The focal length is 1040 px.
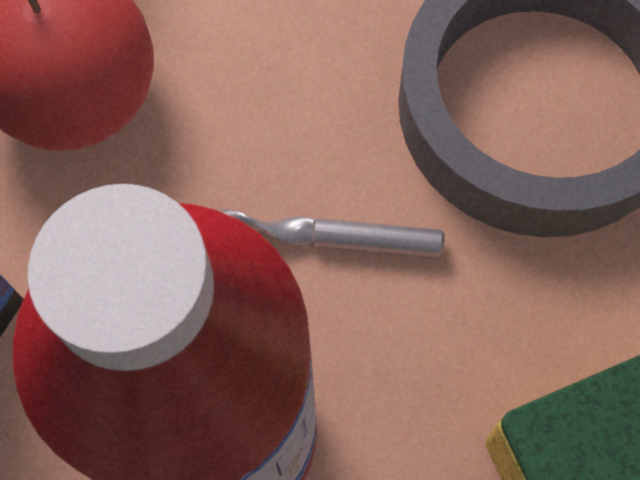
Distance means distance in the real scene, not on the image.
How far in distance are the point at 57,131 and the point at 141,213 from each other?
0.157 m

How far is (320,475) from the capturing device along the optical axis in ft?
1.052

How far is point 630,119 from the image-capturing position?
36.2 cm

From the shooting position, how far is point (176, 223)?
0.586ft

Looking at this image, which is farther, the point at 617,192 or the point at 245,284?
the point at 617,192

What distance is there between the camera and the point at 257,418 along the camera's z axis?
20.9 cm

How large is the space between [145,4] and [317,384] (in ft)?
0.505

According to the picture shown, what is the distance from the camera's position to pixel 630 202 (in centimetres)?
33.3

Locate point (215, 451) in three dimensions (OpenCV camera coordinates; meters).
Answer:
(-0.021, 0.042, 0.207)

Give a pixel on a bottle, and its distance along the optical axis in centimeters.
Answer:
(164, 343), 17.5 centimeters

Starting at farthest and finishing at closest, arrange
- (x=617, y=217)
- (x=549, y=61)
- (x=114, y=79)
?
(x=549, y=61), (x=617, y=217), (x=114, y=79)

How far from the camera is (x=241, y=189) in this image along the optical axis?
0.354m

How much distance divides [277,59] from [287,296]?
171 millimetres

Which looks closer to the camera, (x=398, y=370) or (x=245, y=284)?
(x=245, y=284)

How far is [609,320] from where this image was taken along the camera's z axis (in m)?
0.337

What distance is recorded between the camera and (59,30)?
0.313 metres

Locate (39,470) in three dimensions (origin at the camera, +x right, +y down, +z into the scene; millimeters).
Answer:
(-87, 71, 322)

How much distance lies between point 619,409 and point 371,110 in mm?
136
